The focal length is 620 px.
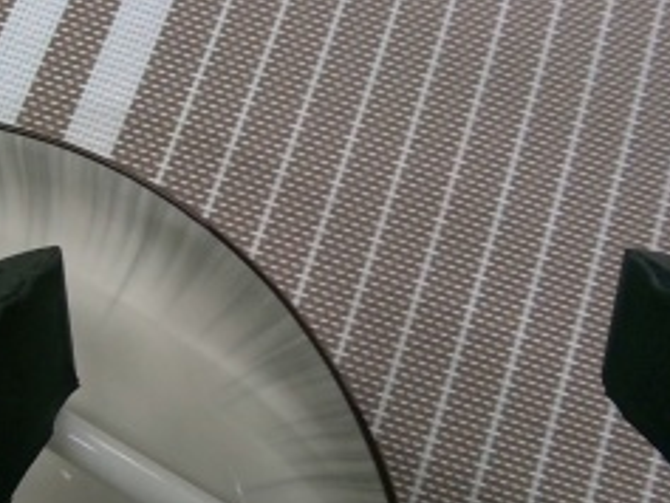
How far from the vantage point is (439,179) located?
5.74 inches

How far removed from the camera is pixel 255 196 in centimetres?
13.8

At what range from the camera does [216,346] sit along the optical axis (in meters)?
0.120

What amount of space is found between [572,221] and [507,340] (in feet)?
0.107

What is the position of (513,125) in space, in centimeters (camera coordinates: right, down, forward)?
(4.2, -3.0, 15.0)

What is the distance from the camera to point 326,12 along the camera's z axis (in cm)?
14.6

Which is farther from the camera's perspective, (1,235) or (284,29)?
(284,29)

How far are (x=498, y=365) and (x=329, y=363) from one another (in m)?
0.054

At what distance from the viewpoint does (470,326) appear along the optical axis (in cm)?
14.3

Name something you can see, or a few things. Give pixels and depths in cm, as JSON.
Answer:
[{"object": "white handle", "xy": [151, 467], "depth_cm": 12.1}, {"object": "grey-streaked plate", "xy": [151, 323], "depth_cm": 12.2}]

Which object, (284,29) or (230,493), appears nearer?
(230,493)

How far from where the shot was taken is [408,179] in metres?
0.144

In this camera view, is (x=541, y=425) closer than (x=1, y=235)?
No

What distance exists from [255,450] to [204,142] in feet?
0.222

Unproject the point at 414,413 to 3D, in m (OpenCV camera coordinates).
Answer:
(0.017, 0.036, 0.138)

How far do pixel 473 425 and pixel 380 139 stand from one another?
68 millimetres

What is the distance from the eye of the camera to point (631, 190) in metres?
0.153

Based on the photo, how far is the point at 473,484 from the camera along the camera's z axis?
13.9 cm
